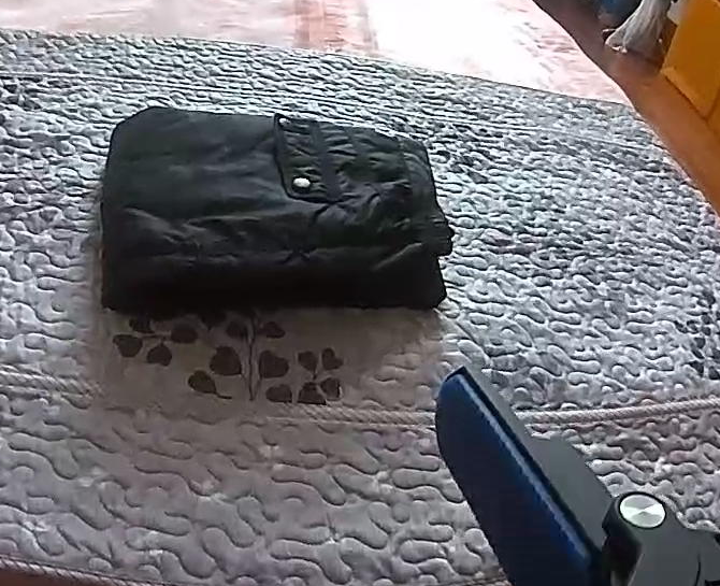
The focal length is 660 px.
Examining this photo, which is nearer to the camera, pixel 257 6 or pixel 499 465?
pixel 499 465

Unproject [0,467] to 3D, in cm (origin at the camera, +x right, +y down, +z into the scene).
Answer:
(-25.5, 13.9, 42.7)

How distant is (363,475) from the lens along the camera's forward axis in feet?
1.699

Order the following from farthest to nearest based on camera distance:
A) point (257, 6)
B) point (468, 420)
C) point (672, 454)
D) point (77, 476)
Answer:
point (257, 6)
point (672, 454)
point (77, 476)
point (468, 420)

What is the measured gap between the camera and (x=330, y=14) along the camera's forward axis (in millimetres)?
1113

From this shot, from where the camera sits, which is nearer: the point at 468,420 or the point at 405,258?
the point at 468,420

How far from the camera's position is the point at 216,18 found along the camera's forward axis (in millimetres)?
1010

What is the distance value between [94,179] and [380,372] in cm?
35.7

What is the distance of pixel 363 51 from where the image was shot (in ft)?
3.381

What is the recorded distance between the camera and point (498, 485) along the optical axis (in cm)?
11.0

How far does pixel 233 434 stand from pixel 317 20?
2.692 feet

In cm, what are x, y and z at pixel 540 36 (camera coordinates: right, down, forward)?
(40.3, -50.9, 128.4)

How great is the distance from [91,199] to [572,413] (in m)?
0.520

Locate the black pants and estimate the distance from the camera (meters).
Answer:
(270,210), 0.565 meters

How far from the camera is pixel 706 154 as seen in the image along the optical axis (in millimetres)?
2147

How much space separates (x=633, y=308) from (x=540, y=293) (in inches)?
4.99

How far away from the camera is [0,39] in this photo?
2.615ft

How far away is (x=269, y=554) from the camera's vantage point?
45.1 centimetres
